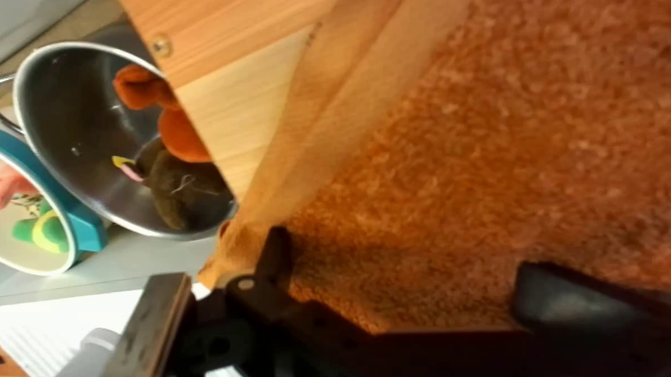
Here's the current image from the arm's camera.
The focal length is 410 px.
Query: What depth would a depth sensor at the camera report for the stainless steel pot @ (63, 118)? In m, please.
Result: 0.244 metres.
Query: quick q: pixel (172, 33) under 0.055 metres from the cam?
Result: Nope.
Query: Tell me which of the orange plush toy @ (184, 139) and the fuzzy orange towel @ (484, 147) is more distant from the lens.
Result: The orange plush toy.
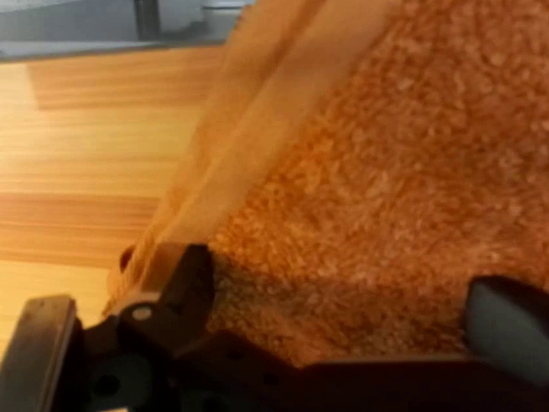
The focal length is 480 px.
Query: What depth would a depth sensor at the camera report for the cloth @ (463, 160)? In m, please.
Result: 0.115 metres.
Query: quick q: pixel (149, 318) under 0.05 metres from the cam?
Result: Nope.
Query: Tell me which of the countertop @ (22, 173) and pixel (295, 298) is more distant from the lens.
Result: The countertop @ (22, 173).
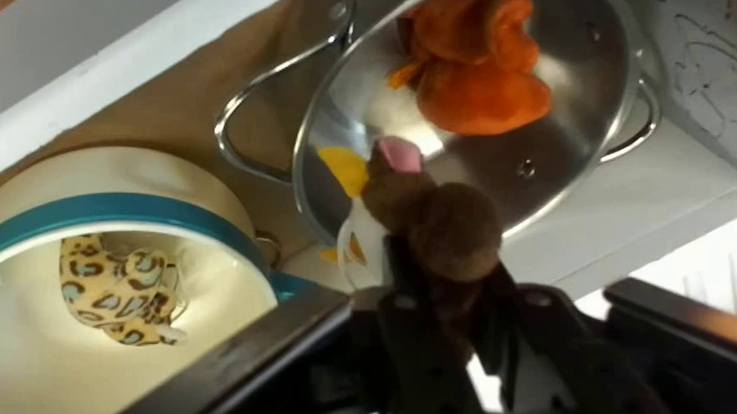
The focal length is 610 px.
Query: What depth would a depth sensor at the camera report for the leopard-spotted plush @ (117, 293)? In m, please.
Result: 0.240 metres.
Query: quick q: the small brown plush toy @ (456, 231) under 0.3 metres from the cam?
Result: Yep.
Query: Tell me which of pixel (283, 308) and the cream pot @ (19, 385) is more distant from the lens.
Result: The cream pot @ (19, 385).
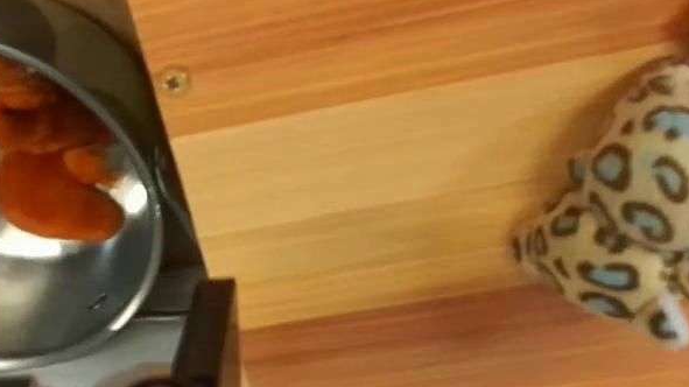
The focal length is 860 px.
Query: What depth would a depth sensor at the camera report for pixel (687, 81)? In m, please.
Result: 0.197 metres.
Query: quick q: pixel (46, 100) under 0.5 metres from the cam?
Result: Yep.
